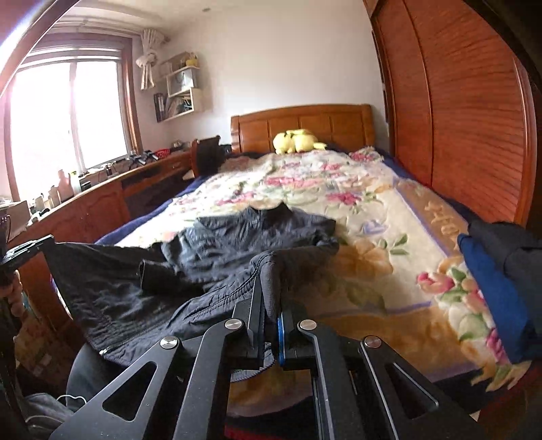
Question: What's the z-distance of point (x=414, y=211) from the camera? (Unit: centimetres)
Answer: Roughly 61.3 centimeters

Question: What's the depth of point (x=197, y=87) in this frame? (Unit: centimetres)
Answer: Roughly 190.9 centimeters

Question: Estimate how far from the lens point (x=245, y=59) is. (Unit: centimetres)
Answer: Roughly 173.3 centimeters

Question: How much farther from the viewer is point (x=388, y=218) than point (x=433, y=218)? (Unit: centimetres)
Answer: Roughly 11.2 centimeters

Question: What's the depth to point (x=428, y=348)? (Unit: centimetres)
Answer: Roughly 23.0 centimeters

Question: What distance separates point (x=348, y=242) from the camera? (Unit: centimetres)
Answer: Roughly 58.6 centimeters

